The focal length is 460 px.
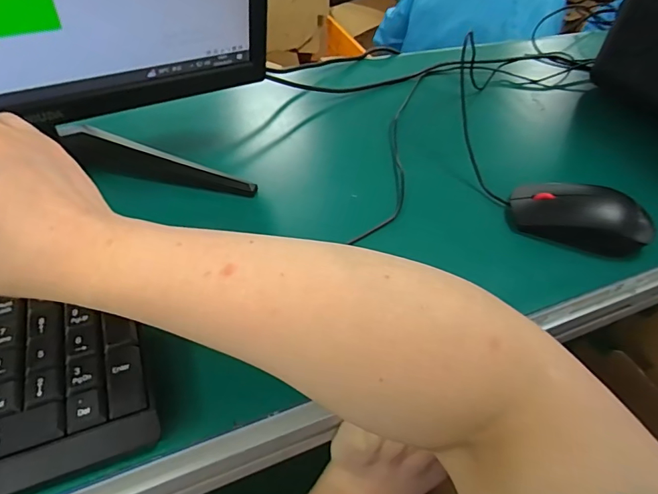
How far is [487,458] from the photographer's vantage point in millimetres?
208

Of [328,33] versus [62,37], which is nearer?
[62,37]

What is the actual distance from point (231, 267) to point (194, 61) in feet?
0.72

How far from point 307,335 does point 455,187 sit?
258mm

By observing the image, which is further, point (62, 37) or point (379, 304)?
point (62, 37)

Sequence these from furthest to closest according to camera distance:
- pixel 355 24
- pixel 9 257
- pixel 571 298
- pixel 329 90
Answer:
pixel 355 24 > pixel 329 90 > pixel 571 298 > pixel 9 257

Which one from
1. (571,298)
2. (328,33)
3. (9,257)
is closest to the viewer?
(9,257)

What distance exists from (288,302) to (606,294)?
255mm

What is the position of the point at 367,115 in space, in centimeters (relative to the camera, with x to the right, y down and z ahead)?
(4.1, -14.1, 48.7)

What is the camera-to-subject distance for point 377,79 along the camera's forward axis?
53.8 centimetres

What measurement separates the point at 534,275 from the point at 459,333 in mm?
169

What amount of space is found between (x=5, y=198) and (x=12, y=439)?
4.48 inches

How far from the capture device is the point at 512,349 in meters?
0.20

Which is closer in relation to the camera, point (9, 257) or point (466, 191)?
point (9, 257)

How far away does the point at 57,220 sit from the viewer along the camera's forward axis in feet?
0.67

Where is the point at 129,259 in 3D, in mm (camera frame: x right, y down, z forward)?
(-89, 5, 206)

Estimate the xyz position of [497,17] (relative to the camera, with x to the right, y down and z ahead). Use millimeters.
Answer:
(393, -535, 1049)

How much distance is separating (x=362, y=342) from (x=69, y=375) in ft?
0.51

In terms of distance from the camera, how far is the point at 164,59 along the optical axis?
340 mm

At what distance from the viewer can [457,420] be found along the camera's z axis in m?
0.20

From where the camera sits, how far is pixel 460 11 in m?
1.11

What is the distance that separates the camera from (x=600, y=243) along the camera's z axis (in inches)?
13.83

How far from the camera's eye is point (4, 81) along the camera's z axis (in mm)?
292
